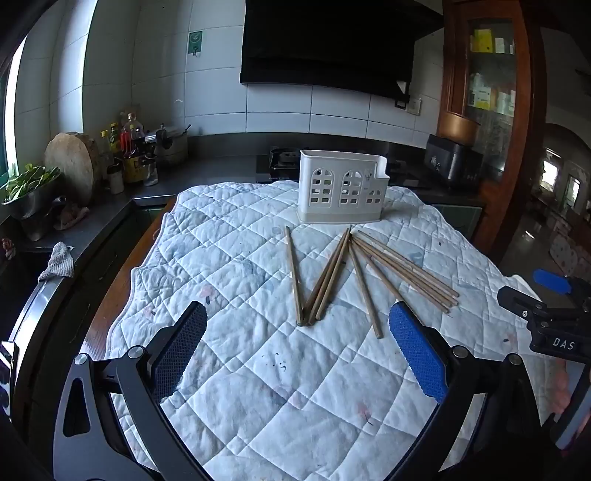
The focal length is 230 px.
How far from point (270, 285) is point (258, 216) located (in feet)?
0.692

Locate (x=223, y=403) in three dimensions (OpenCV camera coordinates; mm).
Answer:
(-72, 158, 169)

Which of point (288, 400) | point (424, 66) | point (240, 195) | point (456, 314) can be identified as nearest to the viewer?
point (288, 400)

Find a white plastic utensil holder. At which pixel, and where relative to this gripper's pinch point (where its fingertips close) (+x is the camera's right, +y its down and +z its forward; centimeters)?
(341, 186), offset (8.8, -13.9, 30.9)

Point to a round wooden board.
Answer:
(72,167)

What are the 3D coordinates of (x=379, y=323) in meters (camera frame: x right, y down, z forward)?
(0.105, 0.109, 0.267)

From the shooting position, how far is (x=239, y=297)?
0.295 m

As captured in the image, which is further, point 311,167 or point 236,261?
point 311,167

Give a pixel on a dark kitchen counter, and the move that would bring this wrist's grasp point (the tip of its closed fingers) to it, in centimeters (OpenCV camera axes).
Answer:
(206, 170), offset (-37.8, -32.2, 73.2)

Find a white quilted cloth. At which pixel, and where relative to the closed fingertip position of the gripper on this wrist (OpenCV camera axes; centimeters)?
[258,370], offset (-4.1, 10.1, 7.7)

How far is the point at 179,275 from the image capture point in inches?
12.63

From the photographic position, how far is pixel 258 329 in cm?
25.4

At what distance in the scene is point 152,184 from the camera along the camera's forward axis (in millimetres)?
719

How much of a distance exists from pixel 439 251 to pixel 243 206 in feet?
1.508

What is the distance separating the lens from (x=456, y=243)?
1.468ft

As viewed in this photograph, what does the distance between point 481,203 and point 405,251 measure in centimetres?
87.8

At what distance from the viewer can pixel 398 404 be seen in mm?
171

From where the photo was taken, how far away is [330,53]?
2.653 feet

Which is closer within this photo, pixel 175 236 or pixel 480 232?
pixel 175 236

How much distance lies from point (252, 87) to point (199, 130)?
0.347 meters

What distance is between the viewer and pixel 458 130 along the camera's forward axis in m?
0.791
